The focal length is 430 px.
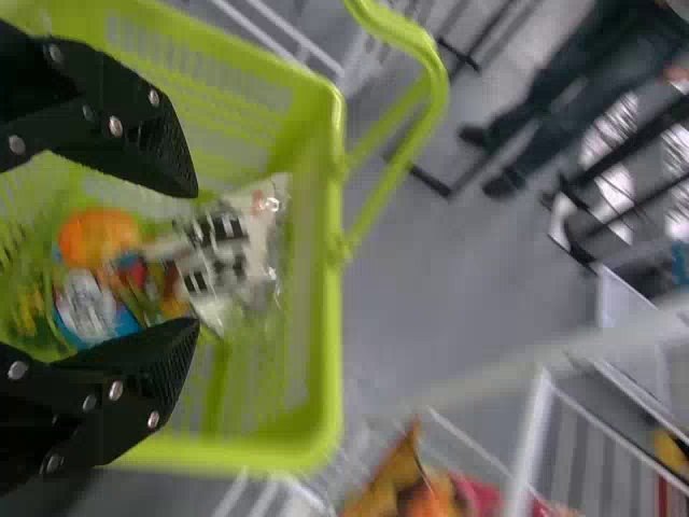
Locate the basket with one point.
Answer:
(322, 281)

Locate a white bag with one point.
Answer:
(233,252)

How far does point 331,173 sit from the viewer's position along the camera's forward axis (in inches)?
11.39

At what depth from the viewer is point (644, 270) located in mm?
1857

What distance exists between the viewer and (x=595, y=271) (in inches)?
69.39

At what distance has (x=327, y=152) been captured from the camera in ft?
1.011
